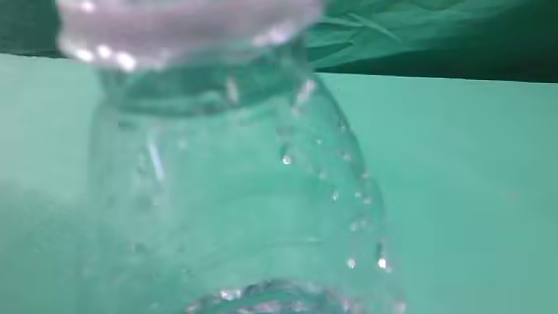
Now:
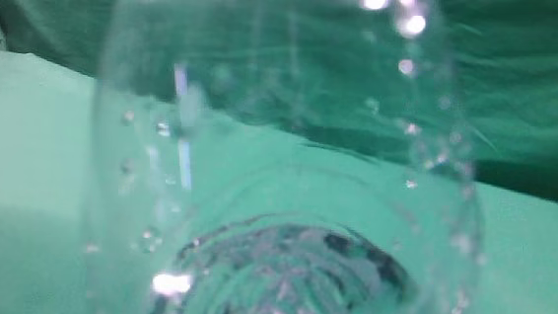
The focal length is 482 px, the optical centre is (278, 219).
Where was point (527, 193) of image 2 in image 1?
[436, 78]
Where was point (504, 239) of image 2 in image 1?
[416, 117]
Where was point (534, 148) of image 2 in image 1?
[434, 32]
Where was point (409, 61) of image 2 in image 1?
out of view
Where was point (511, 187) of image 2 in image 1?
[420, 76]
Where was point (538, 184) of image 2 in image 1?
[444, 67]
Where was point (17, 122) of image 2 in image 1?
out of view
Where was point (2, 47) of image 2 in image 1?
out of view
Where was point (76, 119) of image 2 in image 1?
out of view
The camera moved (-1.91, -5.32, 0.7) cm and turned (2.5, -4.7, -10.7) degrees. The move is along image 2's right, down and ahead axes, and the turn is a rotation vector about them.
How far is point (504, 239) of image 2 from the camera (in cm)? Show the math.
Same point in image 1: (416, 117)
Lens distortion: small
With the camera's turn undone = (416, 117) rotated by (-2.5, 4.7, 10.7) degrees = (474, 168)
Parallax in y = 168 − 239 = -71 px
Pixels from centre = 168 − 219 = -51 px
Depth = (focal length × move down − pixels from centre × move ahead) ÷ parallax = (482 × (-5.32) − (-51) × 0.7) ÷ (-71) = (-2564.24 − (-35.7)) ÷ (-71) = -2528.54 ÷ (-71) = 35.6 cm
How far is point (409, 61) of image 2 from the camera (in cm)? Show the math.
Same point in image 1: out of view, so can't triangulate
Estimated depth ≈ 42.7 cm
